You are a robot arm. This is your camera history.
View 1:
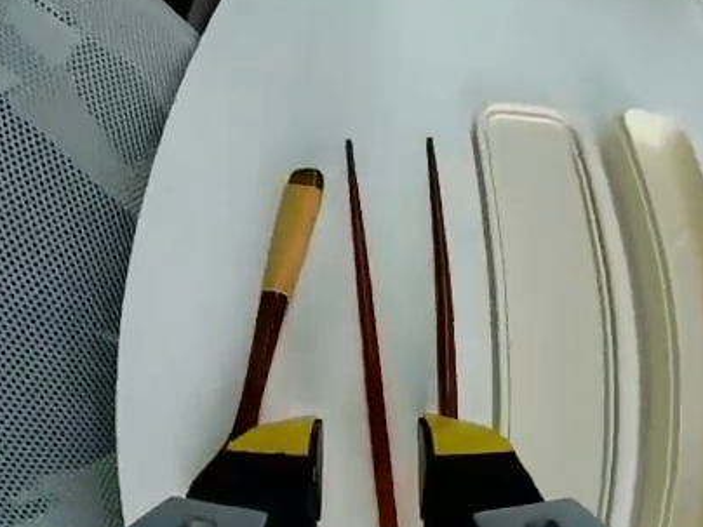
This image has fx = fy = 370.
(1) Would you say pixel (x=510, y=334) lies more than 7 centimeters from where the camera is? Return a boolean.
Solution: true
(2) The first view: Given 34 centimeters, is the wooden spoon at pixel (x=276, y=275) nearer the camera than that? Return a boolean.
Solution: true
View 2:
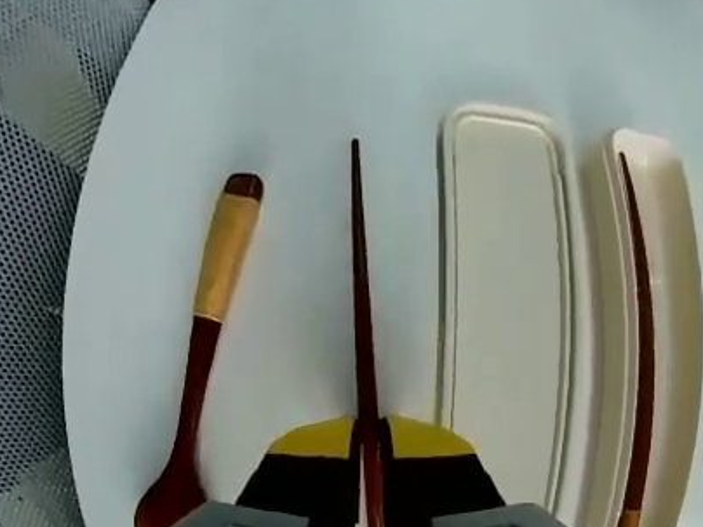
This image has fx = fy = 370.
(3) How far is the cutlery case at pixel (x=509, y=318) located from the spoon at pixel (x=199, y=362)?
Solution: 11.7 centimeters
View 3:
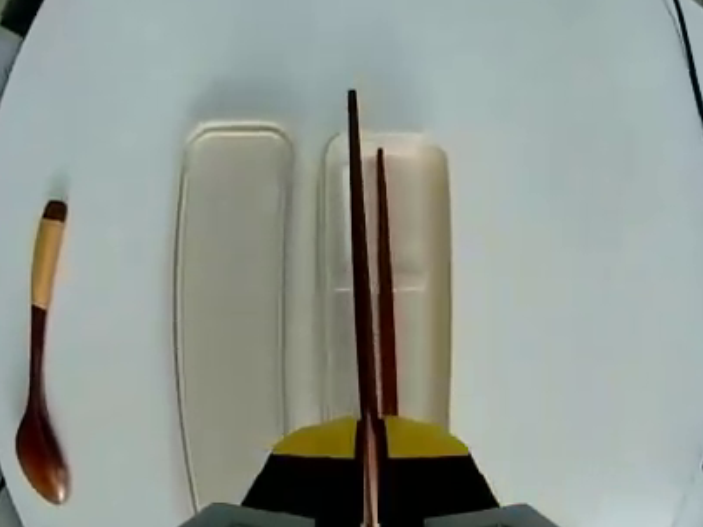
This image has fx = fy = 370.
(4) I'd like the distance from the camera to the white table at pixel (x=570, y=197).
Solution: 17.8 centimeters
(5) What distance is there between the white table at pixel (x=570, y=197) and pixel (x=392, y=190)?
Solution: 10.5 centimeters
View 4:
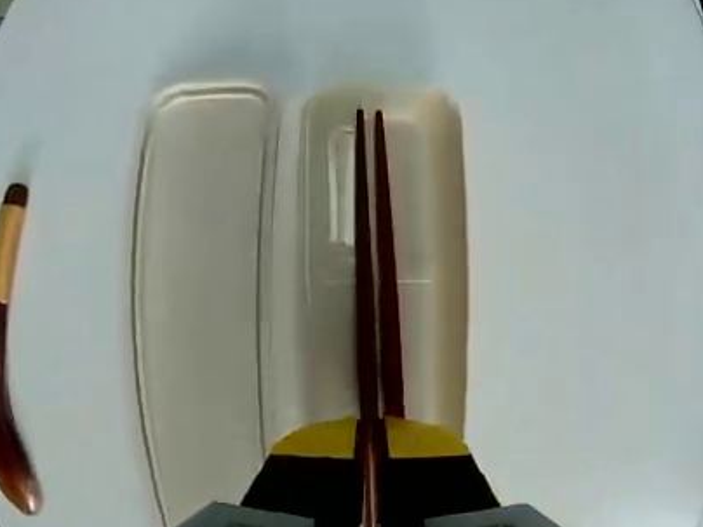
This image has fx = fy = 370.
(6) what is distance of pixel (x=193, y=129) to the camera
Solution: 12.9 centimeters
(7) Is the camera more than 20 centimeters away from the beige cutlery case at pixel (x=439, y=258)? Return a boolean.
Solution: false
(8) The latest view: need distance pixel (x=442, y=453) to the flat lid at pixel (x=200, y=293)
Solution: 9.7 centimeters
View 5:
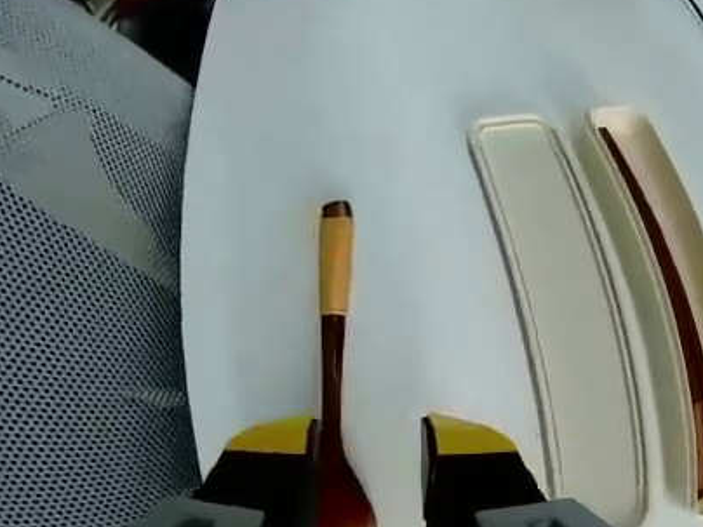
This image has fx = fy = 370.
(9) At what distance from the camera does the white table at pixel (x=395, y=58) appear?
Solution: 21.7 centimeters
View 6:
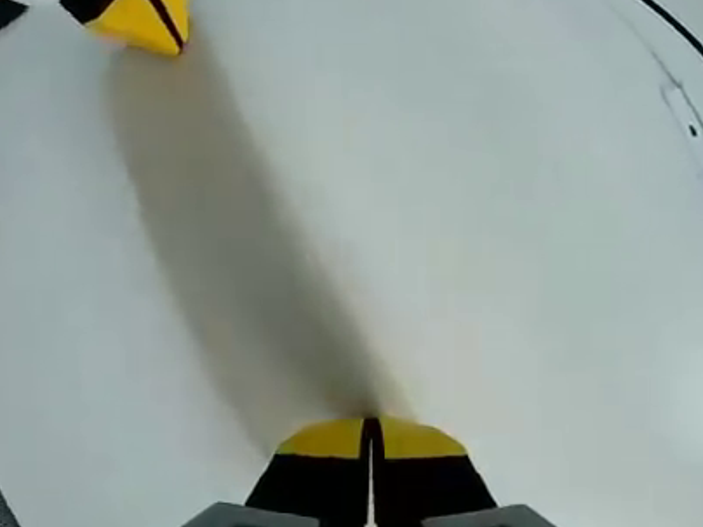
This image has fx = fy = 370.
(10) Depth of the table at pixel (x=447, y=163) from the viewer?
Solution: 16.7 centimeters
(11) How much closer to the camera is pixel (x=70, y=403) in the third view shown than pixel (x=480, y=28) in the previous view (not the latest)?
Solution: 7.7 centimeters
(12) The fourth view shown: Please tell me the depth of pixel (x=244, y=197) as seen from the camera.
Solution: 13.0 centimeters
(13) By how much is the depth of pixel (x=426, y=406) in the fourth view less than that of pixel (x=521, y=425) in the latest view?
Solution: 2.4 centimeters
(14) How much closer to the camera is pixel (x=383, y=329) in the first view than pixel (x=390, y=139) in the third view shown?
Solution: 2.7 centimeters
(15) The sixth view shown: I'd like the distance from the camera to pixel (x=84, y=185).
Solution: 15.8 centimeters
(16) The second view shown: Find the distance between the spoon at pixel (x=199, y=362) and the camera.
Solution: 12.4 centimeters
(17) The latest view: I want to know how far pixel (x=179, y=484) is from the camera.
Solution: 13.9 centimeters
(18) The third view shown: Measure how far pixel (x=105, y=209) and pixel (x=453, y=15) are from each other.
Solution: 22.2 centimeters
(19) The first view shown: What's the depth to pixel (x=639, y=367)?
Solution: 12.0 centimeters
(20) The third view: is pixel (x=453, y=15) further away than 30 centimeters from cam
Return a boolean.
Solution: false
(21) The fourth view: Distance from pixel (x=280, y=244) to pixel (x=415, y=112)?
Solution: 7.3 centimeters
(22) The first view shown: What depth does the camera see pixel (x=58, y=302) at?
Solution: 13.7 centimeters
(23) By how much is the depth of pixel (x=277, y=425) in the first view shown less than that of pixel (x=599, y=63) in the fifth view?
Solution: 10.5 centimeters
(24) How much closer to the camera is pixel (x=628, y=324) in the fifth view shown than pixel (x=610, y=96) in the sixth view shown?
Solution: 3.3 centimeters
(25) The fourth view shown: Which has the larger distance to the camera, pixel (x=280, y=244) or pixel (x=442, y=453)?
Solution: pixel (x=280, y=244)
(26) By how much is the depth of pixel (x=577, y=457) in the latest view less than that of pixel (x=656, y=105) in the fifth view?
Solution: 4.0 centimeters
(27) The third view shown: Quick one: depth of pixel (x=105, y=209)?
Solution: 15.3 centimeters
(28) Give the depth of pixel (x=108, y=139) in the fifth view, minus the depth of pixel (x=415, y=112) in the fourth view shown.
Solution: 3.2 centimeters
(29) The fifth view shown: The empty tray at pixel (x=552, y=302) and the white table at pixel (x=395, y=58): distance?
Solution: 17.9 centimeters
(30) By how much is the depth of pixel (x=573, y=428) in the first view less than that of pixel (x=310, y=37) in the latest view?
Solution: 5.7 centimeters
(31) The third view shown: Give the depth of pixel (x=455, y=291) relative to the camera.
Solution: 16.8 centimeters
